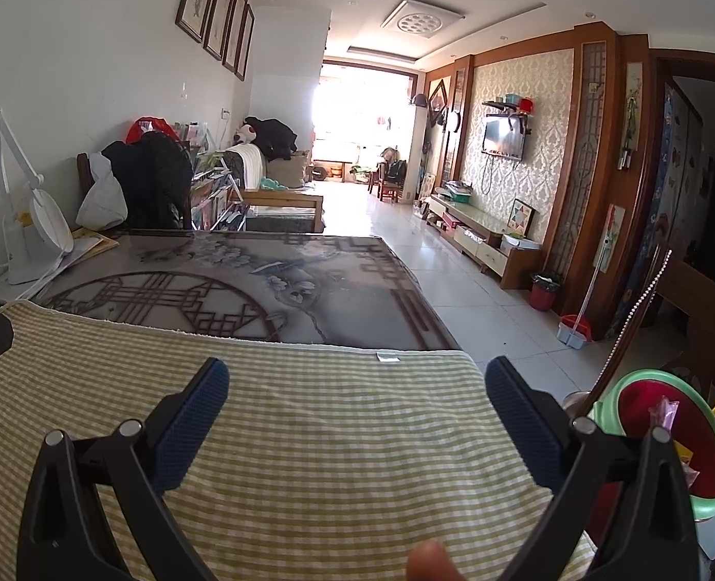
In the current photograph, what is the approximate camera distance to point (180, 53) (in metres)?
1.07

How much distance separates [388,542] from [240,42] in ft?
10.28

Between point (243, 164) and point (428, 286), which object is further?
point (428, 286)

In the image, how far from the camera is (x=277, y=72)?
2.73 metres

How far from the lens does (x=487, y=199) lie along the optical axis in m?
3.20

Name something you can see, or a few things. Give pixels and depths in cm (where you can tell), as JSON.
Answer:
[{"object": "small red bin", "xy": [544, 296], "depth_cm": 209.1}, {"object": "pink wrapper", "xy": [663, 411]}]

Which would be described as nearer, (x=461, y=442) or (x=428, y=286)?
(x=461, y=442)

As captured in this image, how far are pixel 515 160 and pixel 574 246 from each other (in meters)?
1.18

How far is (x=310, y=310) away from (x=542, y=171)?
8.997 feet

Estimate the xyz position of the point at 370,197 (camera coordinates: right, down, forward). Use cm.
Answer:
(21.0, -145.1, 482.3)

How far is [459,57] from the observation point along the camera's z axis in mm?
3220

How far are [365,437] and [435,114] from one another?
493.0cm

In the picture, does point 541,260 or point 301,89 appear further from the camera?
point 301,89

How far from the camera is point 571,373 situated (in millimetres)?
1483

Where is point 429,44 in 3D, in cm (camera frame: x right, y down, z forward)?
(93.3, -312.7, 309.0)

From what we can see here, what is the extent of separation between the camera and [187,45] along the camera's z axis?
3.639 ft

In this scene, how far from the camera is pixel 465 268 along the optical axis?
2730 mm

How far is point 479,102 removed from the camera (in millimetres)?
3133
